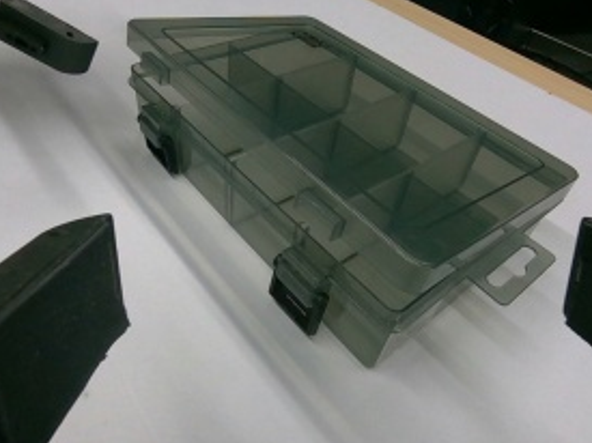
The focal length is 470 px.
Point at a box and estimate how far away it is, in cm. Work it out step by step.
Pixel: (384, 194)
Opposite edges: (134, 74), (516, 294)
Span in the image = √((516 − 134)² + (294 − 74)²) = 441 px
Real span ≈ 21.0 cm
Depth = focal length × real span / span in the image = 470 × 21.0 / 441 = 22.4 cm
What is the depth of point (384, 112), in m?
0.26
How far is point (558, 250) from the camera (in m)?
0.25
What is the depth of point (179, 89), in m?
0.21
